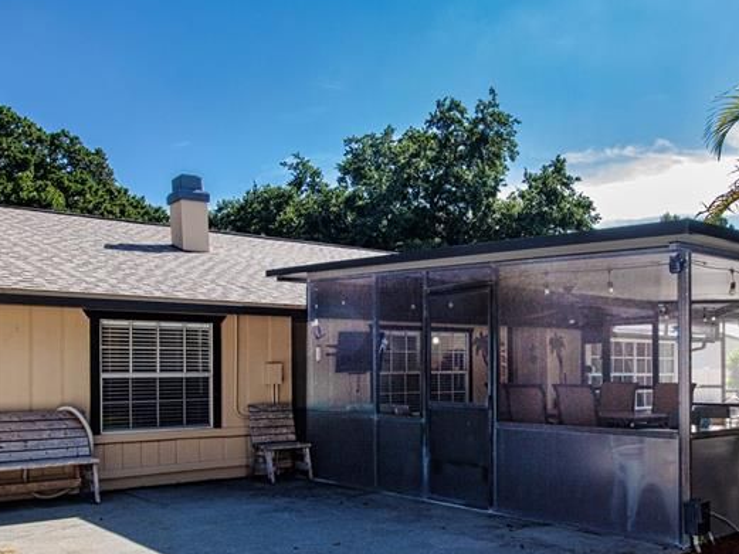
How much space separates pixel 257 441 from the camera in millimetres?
9983

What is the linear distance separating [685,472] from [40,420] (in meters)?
6.63

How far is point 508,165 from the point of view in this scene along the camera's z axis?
2647cm

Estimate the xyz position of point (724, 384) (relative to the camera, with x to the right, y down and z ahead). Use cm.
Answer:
(350, 107, 768)

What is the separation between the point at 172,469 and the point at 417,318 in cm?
370

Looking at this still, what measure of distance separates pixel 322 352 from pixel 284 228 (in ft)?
60.1

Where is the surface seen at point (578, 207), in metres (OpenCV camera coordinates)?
(6.73, -2.21, 25.63)

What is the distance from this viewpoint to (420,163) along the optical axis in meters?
25.5

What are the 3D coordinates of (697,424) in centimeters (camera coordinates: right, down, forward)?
(275, 124, 651)

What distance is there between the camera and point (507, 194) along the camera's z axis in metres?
26.5

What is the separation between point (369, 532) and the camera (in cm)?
700

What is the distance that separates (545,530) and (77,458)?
5.04 metres

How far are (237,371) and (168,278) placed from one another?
5.20 feet

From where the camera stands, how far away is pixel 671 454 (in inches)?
248

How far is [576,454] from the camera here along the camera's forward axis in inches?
276

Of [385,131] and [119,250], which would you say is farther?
[385,131]

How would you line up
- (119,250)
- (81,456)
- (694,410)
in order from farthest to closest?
1. (119,250)
2. (81,456)
3. (694,410)

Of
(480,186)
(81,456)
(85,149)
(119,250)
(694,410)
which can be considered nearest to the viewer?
(694,410)

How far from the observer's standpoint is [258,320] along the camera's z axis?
420 inches

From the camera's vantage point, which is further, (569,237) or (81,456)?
(81,456)

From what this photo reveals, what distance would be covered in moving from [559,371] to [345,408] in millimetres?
3136

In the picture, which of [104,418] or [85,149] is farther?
[85,149]

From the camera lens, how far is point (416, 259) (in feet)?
27.6
